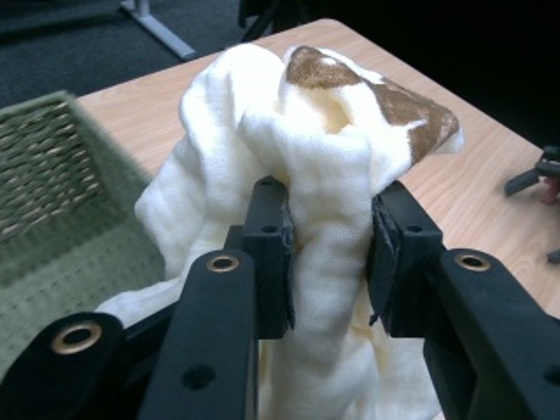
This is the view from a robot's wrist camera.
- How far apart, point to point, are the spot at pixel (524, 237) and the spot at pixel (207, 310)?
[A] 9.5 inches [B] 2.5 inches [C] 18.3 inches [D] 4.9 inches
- C
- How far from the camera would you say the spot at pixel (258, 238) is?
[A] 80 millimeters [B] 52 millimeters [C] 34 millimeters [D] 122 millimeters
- A
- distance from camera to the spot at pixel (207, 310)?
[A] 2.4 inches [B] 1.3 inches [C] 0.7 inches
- A
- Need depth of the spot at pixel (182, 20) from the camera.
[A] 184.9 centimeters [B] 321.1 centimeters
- A
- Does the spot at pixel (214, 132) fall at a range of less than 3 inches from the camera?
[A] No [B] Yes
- A
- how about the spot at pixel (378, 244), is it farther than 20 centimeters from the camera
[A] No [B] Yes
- A
